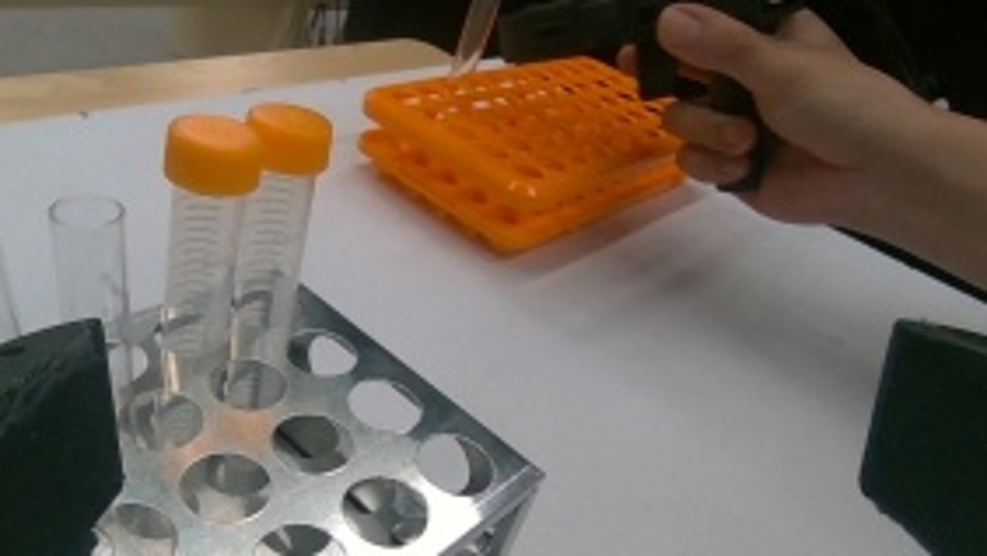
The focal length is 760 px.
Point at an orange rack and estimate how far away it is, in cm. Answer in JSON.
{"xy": [526, 148], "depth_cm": 41.8}
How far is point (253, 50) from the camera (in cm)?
186.4
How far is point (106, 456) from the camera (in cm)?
8.5
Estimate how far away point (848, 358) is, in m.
0.405
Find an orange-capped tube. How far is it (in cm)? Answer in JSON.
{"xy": [215, 148], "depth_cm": 15.9}
